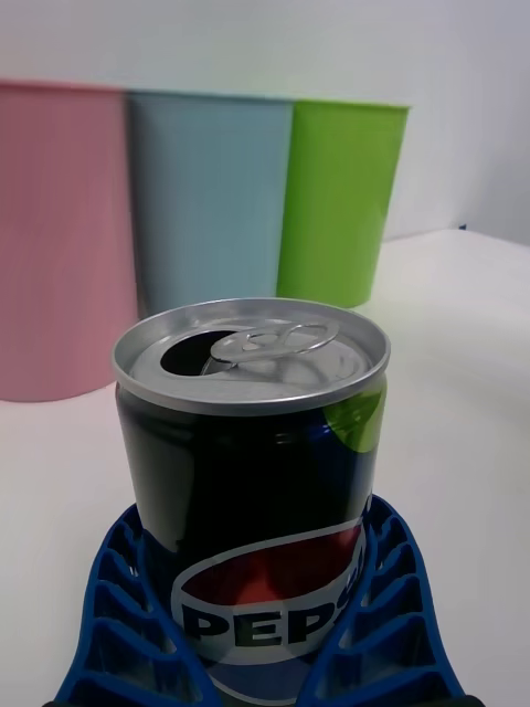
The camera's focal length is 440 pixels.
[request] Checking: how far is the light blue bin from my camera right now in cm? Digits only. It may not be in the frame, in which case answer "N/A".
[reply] 36.5
